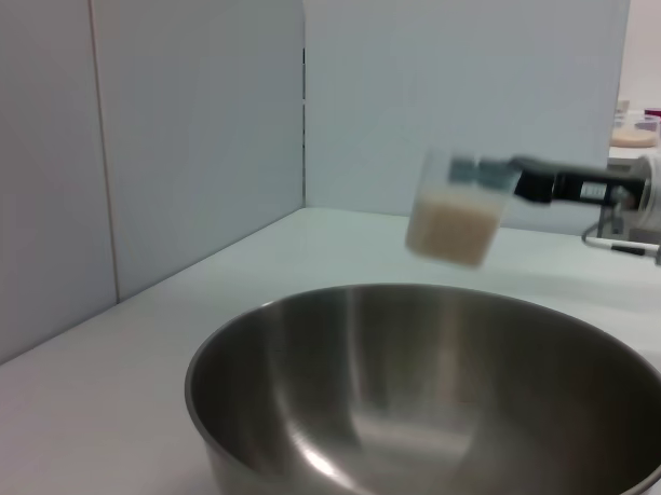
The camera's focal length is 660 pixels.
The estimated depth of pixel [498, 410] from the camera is 39.4 cm.
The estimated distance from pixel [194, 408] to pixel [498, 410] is 19.9 cm.
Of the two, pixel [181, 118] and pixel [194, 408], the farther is pixel [181, 118].
